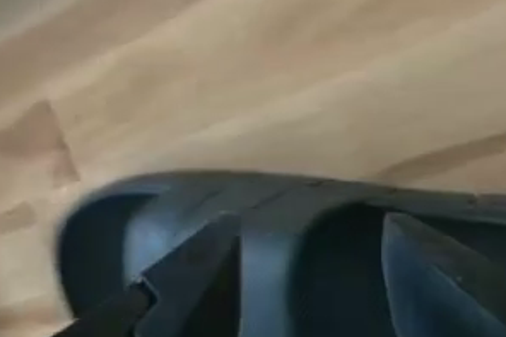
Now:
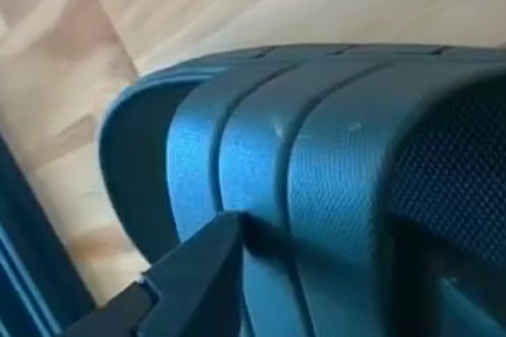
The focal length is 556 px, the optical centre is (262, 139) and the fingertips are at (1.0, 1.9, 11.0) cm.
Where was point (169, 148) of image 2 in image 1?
[129, 243]
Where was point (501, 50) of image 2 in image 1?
[357, 184]
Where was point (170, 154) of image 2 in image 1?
[130, 248]
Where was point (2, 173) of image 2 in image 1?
out of view
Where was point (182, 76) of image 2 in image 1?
[141, 189]
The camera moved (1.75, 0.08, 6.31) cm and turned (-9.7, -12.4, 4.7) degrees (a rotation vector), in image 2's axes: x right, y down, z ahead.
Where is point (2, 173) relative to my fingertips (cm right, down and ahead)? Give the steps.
Match in image 1: out of view, so can't triangulate
Depth ≈ 26.7 cm
Right of the camera = (x - centre x) * depth / focal length = (2 - 262) * 26.7 / 556 = -12.5 cm
Down from the camera = (y - centre y) * depth / focal length = (173 - 139) * 26.7 / 556 = 1.6 cm
From the fingertips = (right, down, depth) - fingertips = (-12.5, 1.6, 26.7) - (1.0, 1.9, 11.0) = (-13.5, -0.3, 15.7) cm
Would the fingertips close on that exact spot? no
